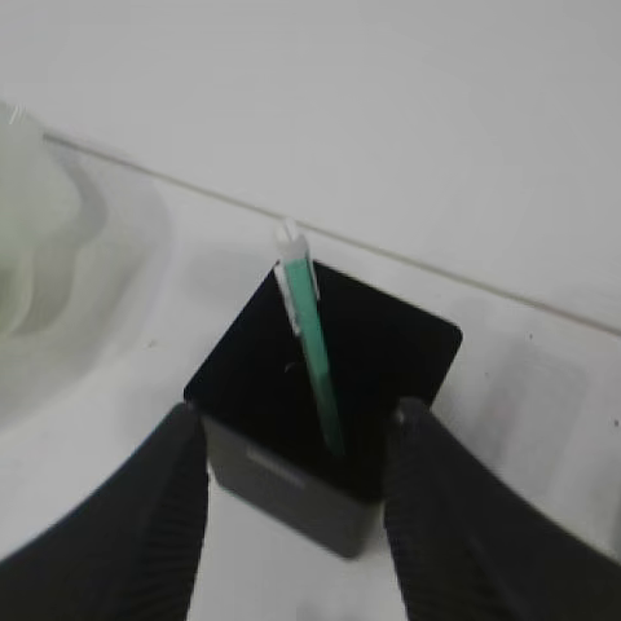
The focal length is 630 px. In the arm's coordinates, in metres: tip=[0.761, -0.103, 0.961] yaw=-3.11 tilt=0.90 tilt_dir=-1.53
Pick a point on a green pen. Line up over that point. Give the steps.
Green pen: at (294, 271)
Where the gripper would land: (295, 511)
Gap right in the picture ~ 0.001 m
Gap up in the picture ~ 0.077 m
Picture right, in the arm's axes = (cos(yaw), sin(yaw)) = (cos(-3.11), sin(-3.11)) = (-1.000, -0.032)
Picture up, in the arm's axes = (-sin(yaw), cos(yaw)) = (0.032, -1.000)
Move = gap right * picture right + gap up * picture up = 0.001 * (-1.000, -0.032) + 0.077 * (0.032, -1.000) = (0.001, -0.077) m
New position = tip + move = (0.761, -0.103) + (0.001, -0.077) = (0.762, -0.180) m
Distance to move = sqrt(0.001**2 + (-0.077)**2) = 0.077 m
Lined up before the move (within 0.02 m)? 0.077 >= 0.02, so no
